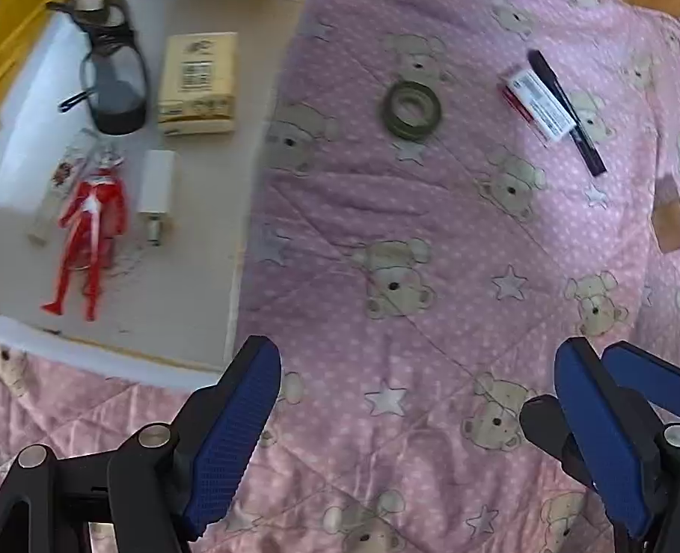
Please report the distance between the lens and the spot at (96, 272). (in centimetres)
26.1
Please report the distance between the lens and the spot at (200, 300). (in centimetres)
28.9
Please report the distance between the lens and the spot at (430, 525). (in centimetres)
29.1
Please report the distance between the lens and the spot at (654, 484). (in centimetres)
6.0
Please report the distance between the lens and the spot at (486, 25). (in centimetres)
36.8
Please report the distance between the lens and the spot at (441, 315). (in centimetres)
31.8
